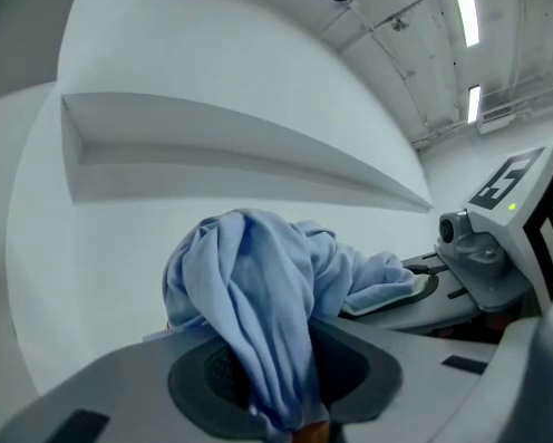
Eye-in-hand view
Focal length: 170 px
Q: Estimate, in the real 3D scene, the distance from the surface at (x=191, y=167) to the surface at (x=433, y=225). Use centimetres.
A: Roughly 468.6 cm.
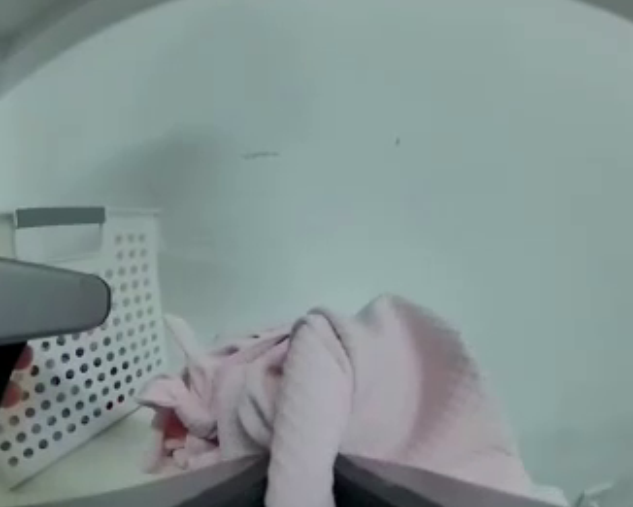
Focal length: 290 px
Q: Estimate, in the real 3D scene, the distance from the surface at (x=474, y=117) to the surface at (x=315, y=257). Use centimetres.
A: Roughly 27.3 cm.
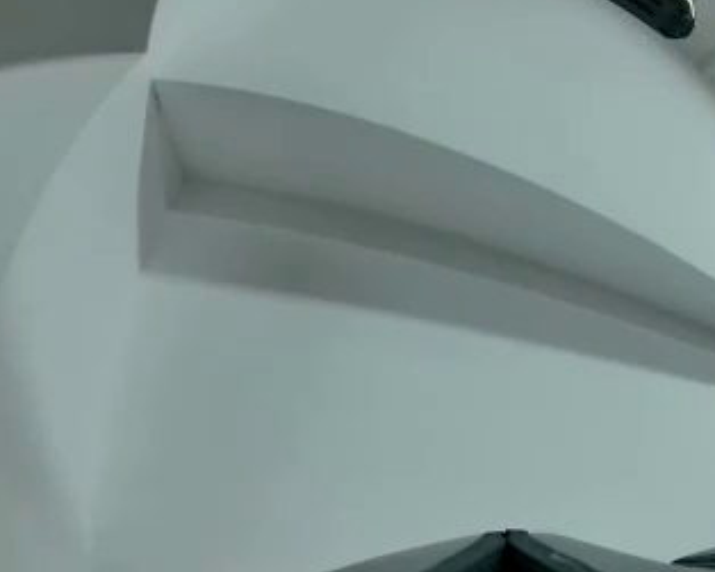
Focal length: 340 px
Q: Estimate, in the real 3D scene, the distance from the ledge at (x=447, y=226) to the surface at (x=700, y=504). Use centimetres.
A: Roughly 81.3 cm.
